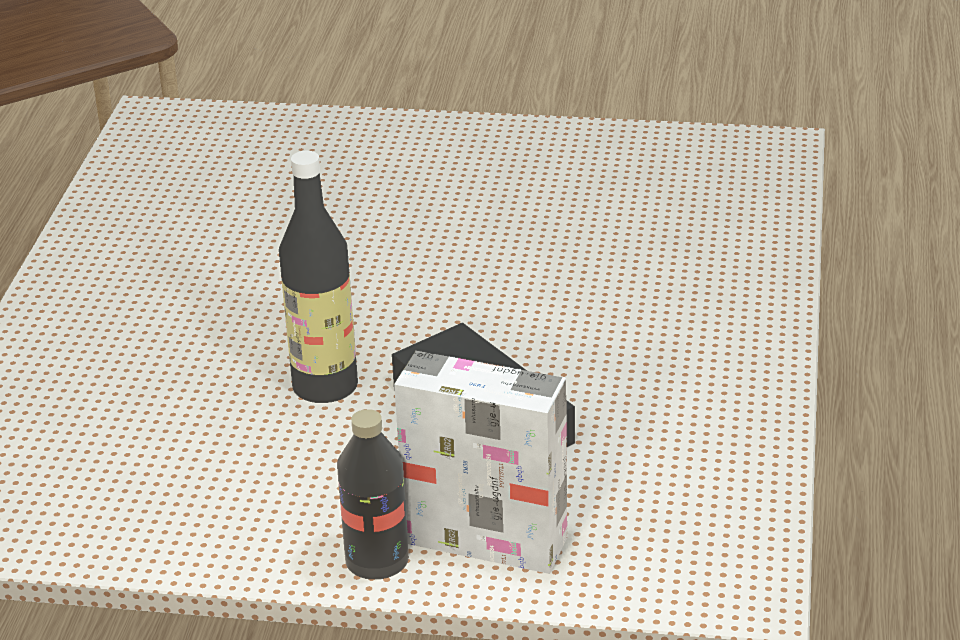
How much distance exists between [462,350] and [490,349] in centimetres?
3.2

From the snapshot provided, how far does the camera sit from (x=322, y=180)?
2803mm

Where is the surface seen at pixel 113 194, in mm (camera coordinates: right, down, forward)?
(-486, -166, 2790)

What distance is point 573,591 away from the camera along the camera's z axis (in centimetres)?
212.4

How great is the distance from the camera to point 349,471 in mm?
2080

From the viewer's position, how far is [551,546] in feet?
7.00

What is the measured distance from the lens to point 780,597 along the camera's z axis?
2.11m

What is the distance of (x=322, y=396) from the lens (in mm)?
2391

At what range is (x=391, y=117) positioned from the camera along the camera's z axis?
2.94m

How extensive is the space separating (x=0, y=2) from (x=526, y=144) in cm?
129.1

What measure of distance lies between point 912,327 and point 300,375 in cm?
155.5

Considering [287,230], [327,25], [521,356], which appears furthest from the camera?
[327,25]

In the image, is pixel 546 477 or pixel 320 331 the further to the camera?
pixel 320 331

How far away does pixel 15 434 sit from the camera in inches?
93.14

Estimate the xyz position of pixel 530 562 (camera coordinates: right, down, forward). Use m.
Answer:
(0.052, 0.247, 2.146)

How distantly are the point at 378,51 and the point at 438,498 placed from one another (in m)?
2.50

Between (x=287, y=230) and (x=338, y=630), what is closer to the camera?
(x=287, y=230)
